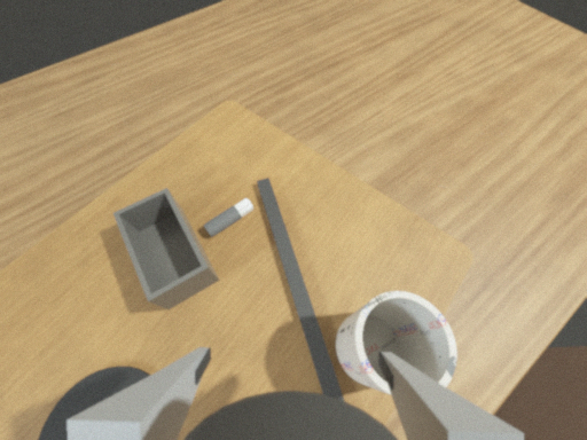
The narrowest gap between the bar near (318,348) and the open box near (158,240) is 2.3 inches.
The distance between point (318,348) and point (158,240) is 6.9 inches.
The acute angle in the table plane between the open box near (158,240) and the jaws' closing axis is 56 degrees.
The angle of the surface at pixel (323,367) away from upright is 89 degrees.
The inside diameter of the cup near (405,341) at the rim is 2.0 inches.
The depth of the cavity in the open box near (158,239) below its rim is 1.4 inches.
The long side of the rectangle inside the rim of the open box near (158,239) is 3.1 inches.
